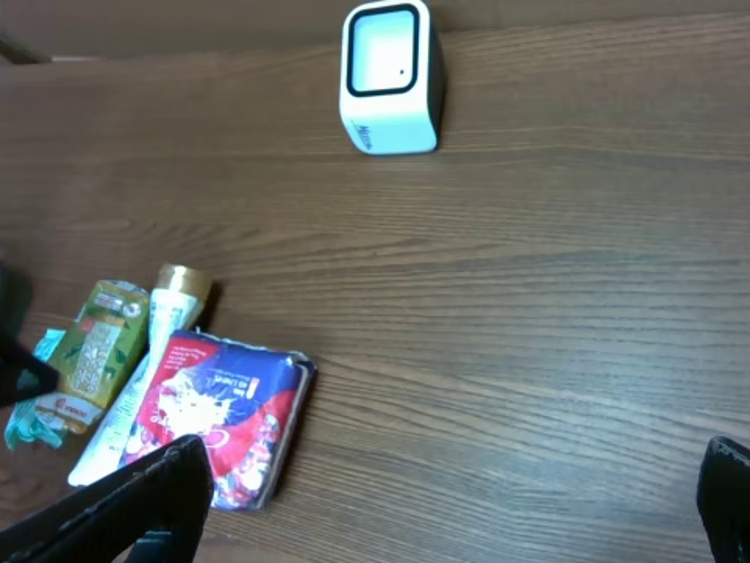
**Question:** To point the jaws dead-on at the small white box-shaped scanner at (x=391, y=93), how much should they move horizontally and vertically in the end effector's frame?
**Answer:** Left: 58 mm; up: 33 mm

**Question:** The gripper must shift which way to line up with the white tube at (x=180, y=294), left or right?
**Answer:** Left

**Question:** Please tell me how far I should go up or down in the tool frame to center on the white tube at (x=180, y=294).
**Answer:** Down: 136 mm

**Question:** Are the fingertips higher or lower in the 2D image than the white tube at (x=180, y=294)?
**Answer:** Lower

